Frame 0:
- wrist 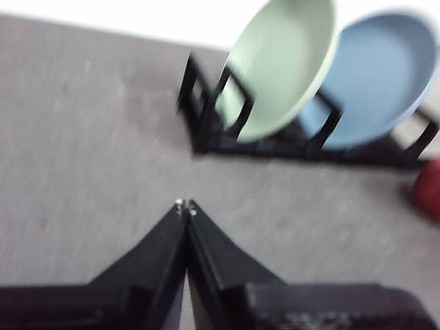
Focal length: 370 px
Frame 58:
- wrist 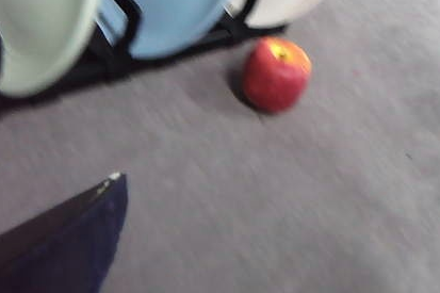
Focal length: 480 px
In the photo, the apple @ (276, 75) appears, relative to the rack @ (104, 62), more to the right.
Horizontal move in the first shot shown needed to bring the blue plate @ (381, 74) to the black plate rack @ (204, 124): left.
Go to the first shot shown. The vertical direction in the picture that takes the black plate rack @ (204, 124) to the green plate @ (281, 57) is up.
